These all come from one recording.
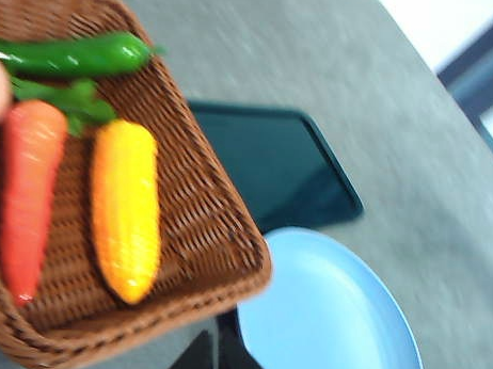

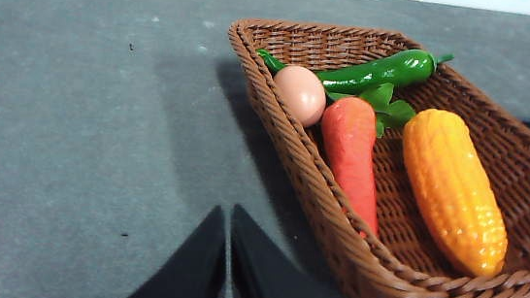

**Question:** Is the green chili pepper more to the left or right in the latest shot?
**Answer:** right

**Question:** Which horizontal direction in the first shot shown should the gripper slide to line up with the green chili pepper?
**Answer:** left

